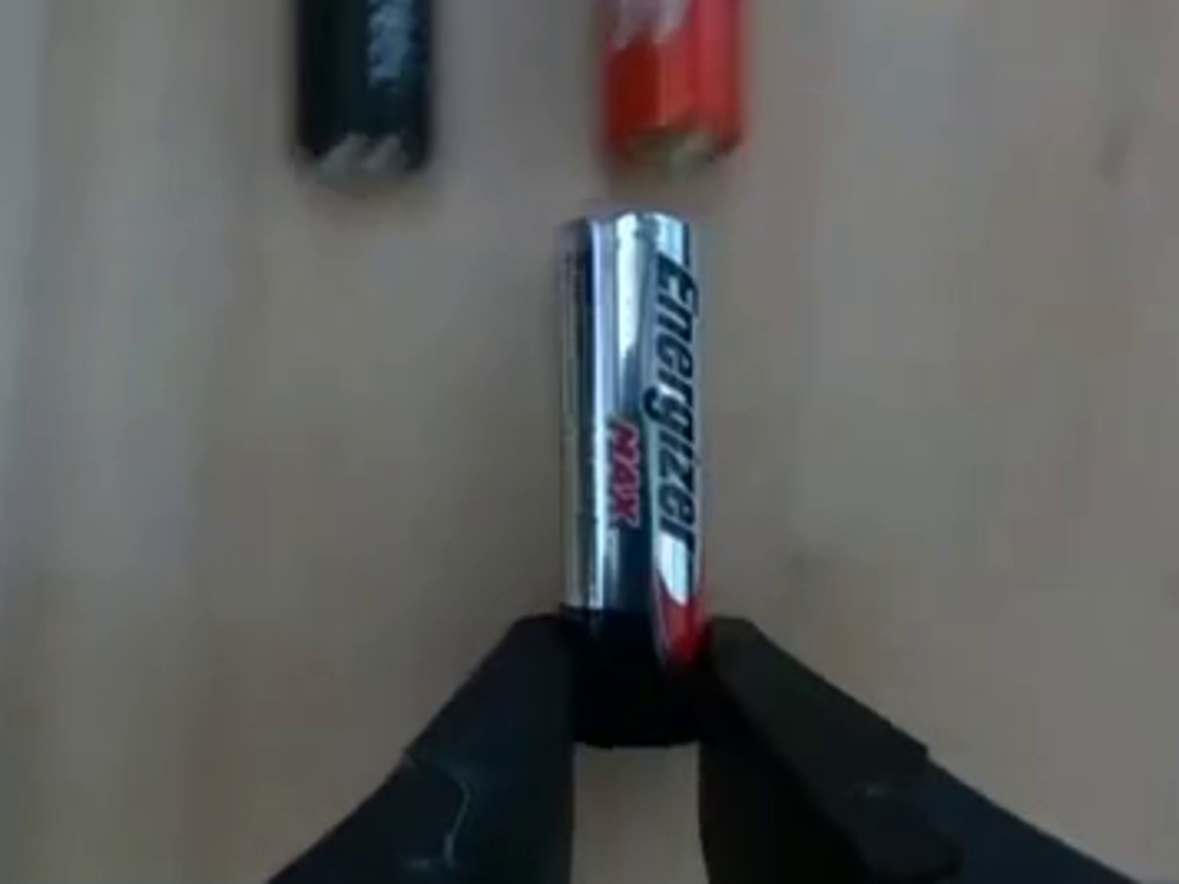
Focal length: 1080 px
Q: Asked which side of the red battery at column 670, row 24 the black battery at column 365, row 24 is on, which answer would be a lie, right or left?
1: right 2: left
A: 1
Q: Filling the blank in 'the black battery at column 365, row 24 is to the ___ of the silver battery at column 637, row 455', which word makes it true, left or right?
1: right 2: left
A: 2
